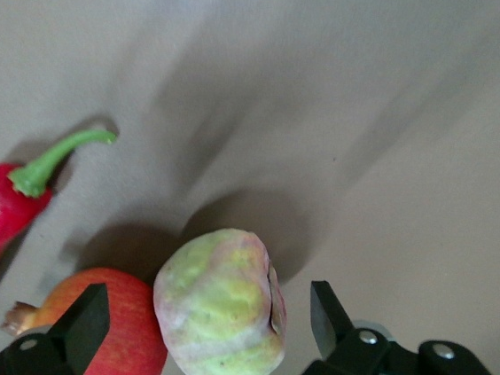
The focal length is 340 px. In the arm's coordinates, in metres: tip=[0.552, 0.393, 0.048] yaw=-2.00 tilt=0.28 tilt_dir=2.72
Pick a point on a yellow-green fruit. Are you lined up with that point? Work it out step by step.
Yellow-green fruit: pixel (217, 304)
Spot straight below the gripper: (210, 288)
Offset right in the picture ≈ 0.004 m
Offset up in the picture ≈ -0.001 m
Picture right, in the arm's axes = (cos(yaw), sin(yaw)) = (cos(-2.00), sin(-2.00)) = (-0.416, -0.909)
Picture up, in the arm's axes = (-sin(yaw), cos(yaw)) = (0.909, -0.416)
Move = offset right × picture right + offset up × picture up = 0.004 × (-0.416, -0.909) + (-0.001) × (0.909, -0.416) = (-0.003, -0.003) m
New position = tip + move = (0.552, 0.393) + (-0.003, -0.003) = (0.549, 0.390) m
Distance to move = √((-0.003)² + (-0.003)²) = 0.004 m
Lined up (within 0.02 m)? 0.004 < 0.02, so yes
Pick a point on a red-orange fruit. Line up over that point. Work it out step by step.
Red-orange fruit: pixel (115, 322)
Spot straight below the gripper: (210, 288)
Offset right in the picture ≈ -0.046 m
Offset up in the picture ≈ -0.015 m
Picture right, in the arm's axes = (cos(yaw), sin(yaw)) = (cos(-2.00), sin(-2.00)) = (-0.416, -0.909)
Picture up, in the arm's axes = (-sin(yaw), cos(yaw)) = (0.909, -0.416)
Move = offset right × picture right + offset up × picture up = -0.046 × (-0.416, -0.909) + (-0.015) × (0.909, -0.416) = (0.006, 0.048) m
New position = tip + move = (0.552, 0.393) + (0.006, 0.048) = (0.558, 0.441) m
Distance to move = √(0.006² + 0.048²) = 0.048 m
Lined up before moving (within 0.02 m)? 0.048 ≥ 0.02, so no
